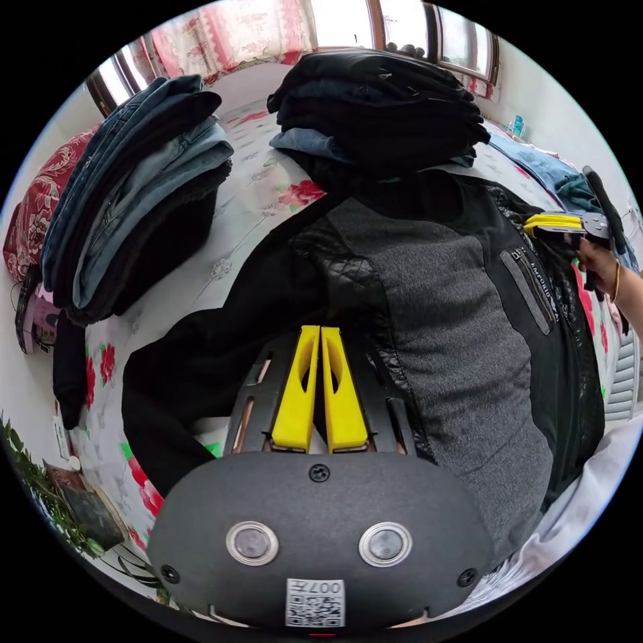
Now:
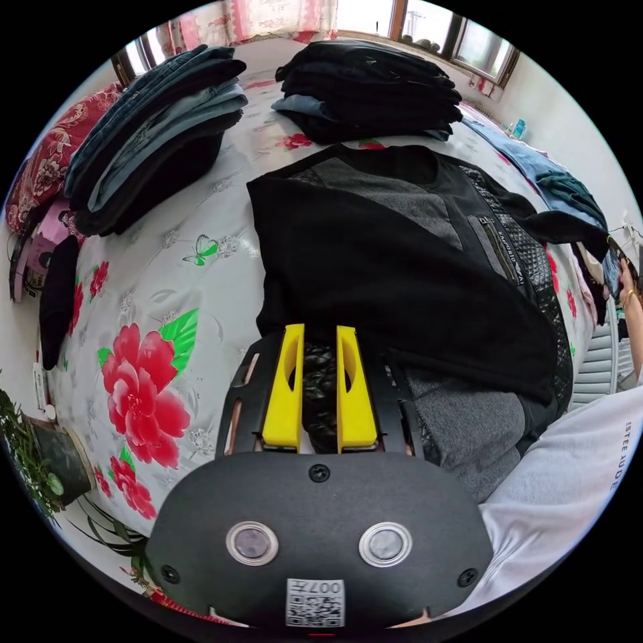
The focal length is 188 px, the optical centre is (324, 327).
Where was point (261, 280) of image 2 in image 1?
hidden
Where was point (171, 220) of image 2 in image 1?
[170, 314]
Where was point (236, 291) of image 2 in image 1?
hidden
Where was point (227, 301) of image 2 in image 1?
hidden
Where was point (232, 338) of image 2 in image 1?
hidden
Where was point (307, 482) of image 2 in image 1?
on the gripper
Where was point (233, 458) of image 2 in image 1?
on the gripper
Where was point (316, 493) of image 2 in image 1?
on the gripper
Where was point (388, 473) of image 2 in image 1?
on the gripper
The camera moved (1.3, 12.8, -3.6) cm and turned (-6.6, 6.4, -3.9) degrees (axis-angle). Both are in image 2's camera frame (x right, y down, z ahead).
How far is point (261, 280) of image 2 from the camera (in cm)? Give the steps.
In image 1: hidden, so can't triangulate
Depth by eye ≈ 21.6 cm
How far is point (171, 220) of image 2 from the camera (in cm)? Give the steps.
In image 1: (170, 314)
Lens distortion: too large to triangulate
Depth by eye ≈ 23.6 cm
